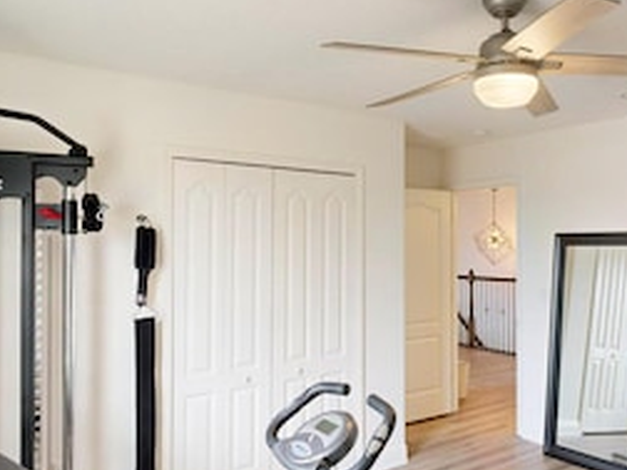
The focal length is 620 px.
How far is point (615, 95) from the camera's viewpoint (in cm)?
346

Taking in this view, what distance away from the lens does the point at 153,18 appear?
2.66 meters

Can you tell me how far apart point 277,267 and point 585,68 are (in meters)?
2.34

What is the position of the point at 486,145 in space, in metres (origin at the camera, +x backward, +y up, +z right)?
(-5.17, 0.78, 1.53)

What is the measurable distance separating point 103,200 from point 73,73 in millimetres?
648

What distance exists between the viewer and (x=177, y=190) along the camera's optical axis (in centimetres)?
365

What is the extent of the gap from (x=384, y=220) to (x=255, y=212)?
976mm

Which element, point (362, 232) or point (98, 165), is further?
point (362, 232)

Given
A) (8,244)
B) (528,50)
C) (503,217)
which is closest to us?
(528,50)

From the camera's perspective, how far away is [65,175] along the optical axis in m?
3.08

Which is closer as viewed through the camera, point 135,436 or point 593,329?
point 135,436

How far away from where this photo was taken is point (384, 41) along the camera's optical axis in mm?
2730

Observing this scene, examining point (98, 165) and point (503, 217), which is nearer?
point (98, 165)

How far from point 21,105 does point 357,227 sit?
2012mm

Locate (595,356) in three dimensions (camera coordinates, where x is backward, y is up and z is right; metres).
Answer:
(-4.20, -0.89, 2.09)

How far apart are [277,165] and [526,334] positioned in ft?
7.99

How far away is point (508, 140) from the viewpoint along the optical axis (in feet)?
16.2

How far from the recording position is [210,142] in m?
3.74

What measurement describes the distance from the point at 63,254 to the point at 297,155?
1.44 metres

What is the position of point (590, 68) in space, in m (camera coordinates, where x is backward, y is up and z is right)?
(-2.09, 0.61, 1.01)

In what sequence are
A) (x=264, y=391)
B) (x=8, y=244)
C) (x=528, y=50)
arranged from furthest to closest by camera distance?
(x=264, y=391), (x=8, y=244), (x=528, y=50)

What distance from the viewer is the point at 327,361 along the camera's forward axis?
411 cm

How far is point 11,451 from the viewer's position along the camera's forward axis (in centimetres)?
322
